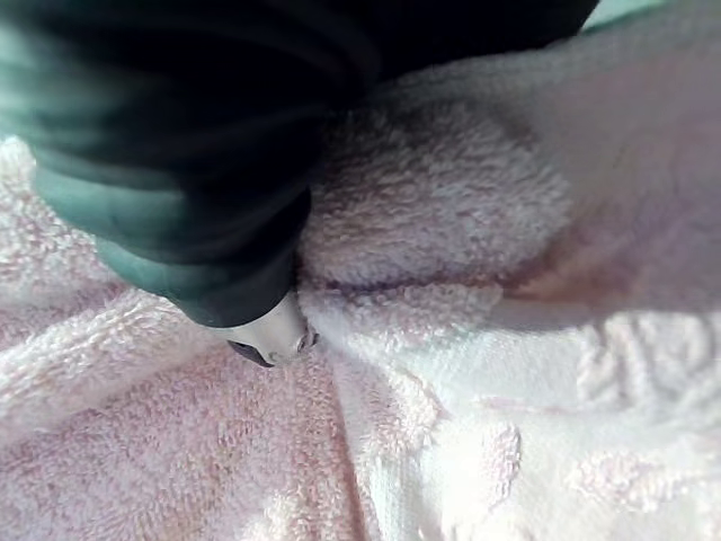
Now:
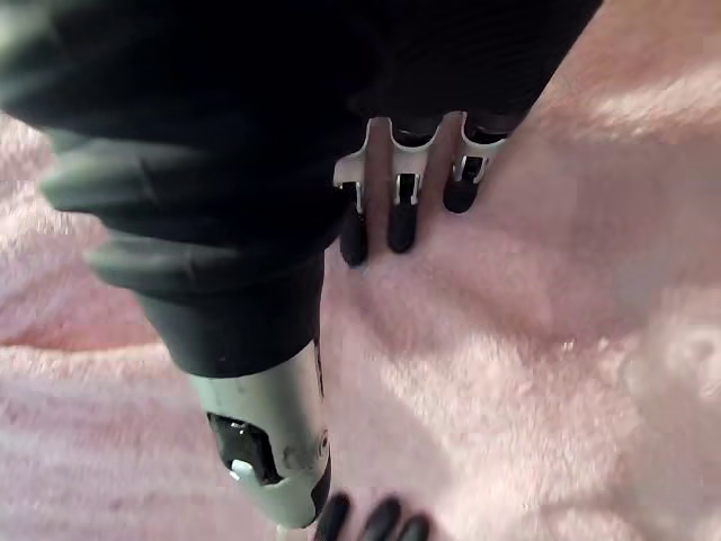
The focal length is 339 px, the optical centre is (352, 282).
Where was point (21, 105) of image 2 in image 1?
on the gripper
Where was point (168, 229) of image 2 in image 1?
on the gripper
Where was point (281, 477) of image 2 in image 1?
on the gripper
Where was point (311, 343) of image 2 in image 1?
on the gripper
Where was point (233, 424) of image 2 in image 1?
on the gripper
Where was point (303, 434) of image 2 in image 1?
on the gripper
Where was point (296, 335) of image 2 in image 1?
on the gripper
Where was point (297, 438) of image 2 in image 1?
on the gripper
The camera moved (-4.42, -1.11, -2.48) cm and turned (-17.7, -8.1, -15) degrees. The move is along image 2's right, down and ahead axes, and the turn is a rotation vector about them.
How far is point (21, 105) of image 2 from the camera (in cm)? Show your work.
Same point in image 1: it moves with the camera, so can't triangulate
Estimated depth ≈ 4.2 cm
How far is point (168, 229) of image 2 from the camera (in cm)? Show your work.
Same point in image 1: it moves with the camera, so can't triangulate
Estimated depth ≈ 5.0 cm
